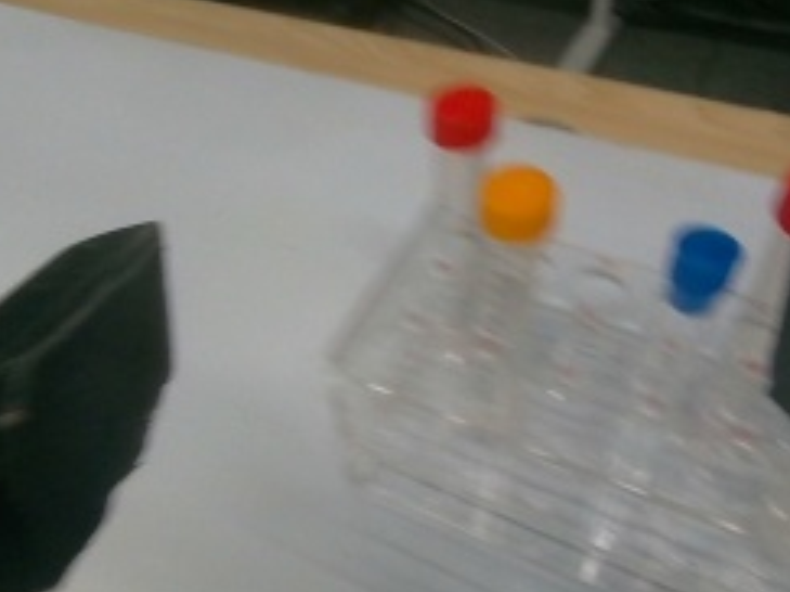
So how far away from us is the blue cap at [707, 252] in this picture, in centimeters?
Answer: 17.0 cm
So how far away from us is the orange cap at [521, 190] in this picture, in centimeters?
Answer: 18.1 cm
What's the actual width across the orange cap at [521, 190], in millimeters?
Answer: 18 mm
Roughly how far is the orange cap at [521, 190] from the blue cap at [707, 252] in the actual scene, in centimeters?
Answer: 4.7 cm
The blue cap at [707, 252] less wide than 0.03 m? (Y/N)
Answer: Y
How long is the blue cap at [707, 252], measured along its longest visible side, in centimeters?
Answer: 2.1 cm
